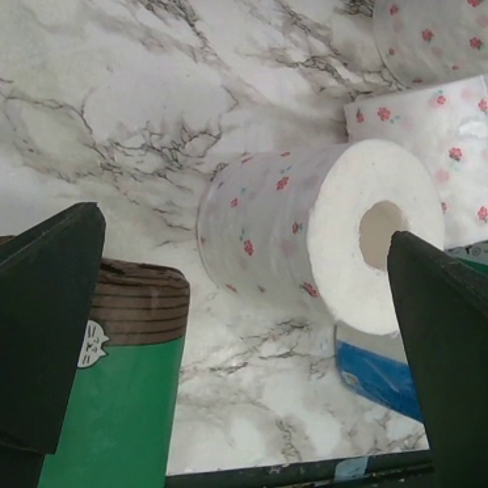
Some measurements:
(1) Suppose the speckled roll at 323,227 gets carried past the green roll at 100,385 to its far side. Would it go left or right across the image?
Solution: Left
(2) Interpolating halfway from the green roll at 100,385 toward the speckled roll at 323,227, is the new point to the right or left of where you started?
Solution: Right
